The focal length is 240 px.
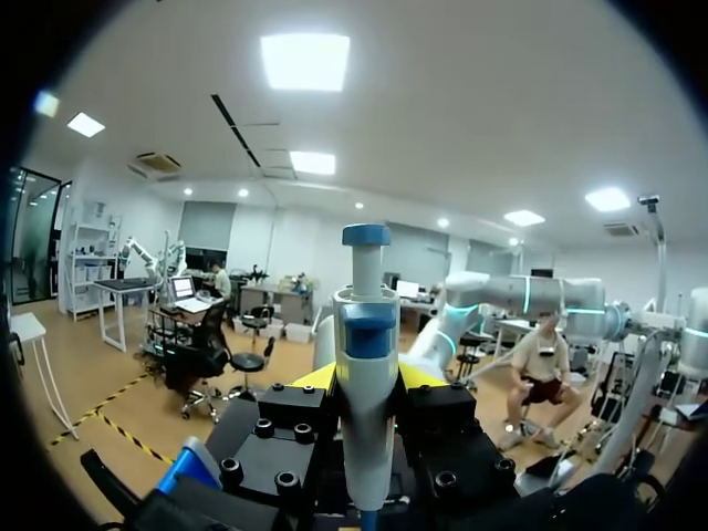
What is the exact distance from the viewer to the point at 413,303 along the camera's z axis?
5.227 meters

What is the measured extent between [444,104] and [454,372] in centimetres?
323.3

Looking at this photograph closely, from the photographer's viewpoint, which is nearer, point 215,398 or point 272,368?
point 215,398

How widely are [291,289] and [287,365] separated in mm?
1649

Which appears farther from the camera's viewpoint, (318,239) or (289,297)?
(318,239)

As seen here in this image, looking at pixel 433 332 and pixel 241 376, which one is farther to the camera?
pixel 241 376

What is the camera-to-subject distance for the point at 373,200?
13.529 ft

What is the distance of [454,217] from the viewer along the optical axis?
436.4 cm

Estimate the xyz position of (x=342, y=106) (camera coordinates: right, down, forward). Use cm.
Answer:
(-19.8, -148.4, 165.4)

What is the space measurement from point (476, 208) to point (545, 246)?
3.289 meters

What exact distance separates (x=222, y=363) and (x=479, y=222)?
4.833m

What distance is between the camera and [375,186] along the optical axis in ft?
11.931

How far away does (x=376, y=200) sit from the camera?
409.7 centimetres

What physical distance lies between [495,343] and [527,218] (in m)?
2.564

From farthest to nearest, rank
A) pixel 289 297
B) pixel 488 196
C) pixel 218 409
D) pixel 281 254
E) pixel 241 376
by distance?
pixel 281 254 → pixel 289 297 → pixel 488 196 → pixel 241 376 → pixel 218 409

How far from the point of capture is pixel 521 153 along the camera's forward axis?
5.762ft

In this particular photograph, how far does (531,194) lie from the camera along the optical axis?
2583 mm

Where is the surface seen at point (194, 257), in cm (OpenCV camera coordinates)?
(-425.3, -48.2, 470.9)

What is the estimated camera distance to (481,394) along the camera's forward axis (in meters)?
2.335

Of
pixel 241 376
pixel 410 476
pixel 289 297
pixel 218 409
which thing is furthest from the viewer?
pixel 289 297

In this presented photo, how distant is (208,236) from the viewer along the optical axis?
15.776 feet

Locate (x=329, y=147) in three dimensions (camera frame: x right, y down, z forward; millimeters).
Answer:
(-428, -1533, 2472)

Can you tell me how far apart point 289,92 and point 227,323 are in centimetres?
382.4
